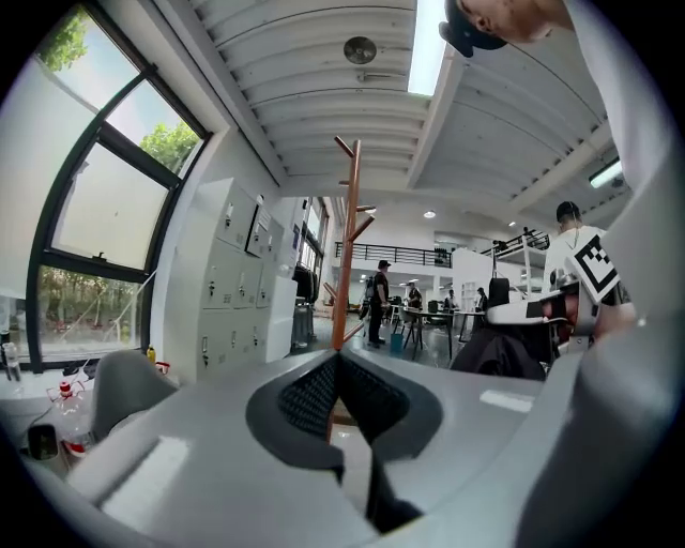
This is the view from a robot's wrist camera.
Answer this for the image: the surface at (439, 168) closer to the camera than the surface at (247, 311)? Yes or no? No.
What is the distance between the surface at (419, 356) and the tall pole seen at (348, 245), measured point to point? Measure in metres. Approximately 2.72 metres.
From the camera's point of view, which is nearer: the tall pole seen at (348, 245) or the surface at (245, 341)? The tall pole seen at (348, 245).
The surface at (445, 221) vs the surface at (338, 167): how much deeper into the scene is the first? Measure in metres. Approximately 3.02 metres.
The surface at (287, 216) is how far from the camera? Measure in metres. Approximately 2.68 metres.
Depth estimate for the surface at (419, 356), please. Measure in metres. Approximately 2.32 metres.
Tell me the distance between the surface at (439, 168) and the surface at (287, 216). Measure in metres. Approximately 2.47 metres.
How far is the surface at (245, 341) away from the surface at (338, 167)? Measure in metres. Approximately 2.37 metres.
